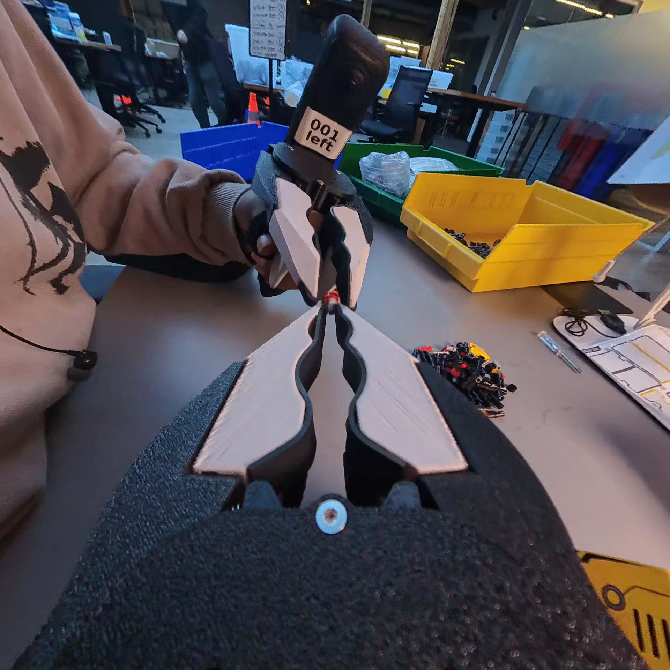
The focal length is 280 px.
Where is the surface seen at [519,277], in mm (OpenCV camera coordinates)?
(262, -82, 400)

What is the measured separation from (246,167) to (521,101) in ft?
19.648

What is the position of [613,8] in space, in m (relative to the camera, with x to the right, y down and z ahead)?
(3.382, -3.963, 3.417)

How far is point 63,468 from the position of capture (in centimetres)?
17.1

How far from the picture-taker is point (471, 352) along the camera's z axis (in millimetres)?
290

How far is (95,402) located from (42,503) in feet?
0.217

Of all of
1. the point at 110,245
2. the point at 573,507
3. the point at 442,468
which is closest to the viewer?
the point at 442,468

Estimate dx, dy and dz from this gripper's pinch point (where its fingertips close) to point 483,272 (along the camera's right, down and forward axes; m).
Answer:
(0.191, -0.066, 0.210)

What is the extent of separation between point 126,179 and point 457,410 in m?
0.368

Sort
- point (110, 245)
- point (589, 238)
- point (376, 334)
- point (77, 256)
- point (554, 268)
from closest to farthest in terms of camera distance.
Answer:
point (376, 334), point (77, 256), point (110, 245), point (589, 238), point (554, 268)

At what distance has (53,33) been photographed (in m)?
2.418

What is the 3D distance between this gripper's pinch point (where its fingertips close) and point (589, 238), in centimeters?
43.0

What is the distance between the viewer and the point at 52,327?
0.189 meters

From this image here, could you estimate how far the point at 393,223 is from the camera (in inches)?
21.80

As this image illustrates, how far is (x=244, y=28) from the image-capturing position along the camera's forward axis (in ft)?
6.861

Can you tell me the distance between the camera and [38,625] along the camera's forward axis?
0.410ft

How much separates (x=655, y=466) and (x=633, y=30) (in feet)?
17.960

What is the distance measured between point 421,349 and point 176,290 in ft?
0.900

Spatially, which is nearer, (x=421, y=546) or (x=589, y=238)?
(x=421, y=546)

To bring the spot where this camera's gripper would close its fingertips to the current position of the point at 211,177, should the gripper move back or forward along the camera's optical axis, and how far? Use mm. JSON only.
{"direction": "forward", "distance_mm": 127}

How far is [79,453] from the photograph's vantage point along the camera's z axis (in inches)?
7.02

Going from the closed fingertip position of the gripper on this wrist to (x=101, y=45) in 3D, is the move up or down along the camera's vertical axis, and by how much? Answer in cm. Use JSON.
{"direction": "up", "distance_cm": 313.0}

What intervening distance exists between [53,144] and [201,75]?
10.611ft

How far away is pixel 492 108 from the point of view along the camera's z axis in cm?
279.5

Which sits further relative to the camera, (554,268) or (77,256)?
(554,268)

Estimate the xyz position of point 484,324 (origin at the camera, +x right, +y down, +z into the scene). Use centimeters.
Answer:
(18.3, -1.3, 34.4)

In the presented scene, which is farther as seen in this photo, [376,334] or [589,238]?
[589,238]
